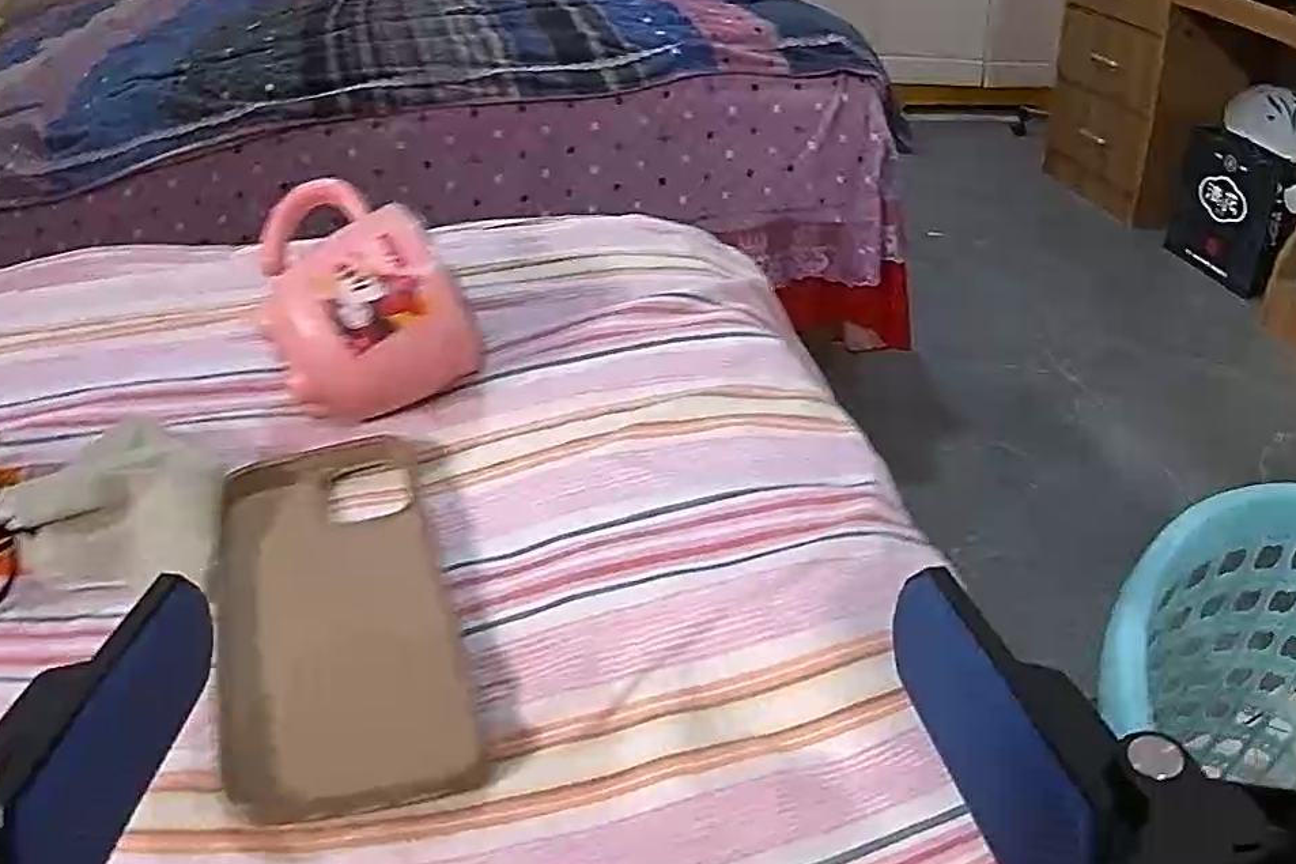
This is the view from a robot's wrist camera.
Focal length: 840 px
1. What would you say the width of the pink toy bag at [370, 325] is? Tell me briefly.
Something like 7.2 cm.
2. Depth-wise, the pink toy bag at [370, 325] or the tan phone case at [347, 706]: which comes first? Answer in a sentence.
It looks like the tan phone case is nearer.
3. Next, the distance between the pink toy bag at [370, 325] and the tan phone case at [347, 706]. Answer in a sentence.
I'd say 14.0 cm.
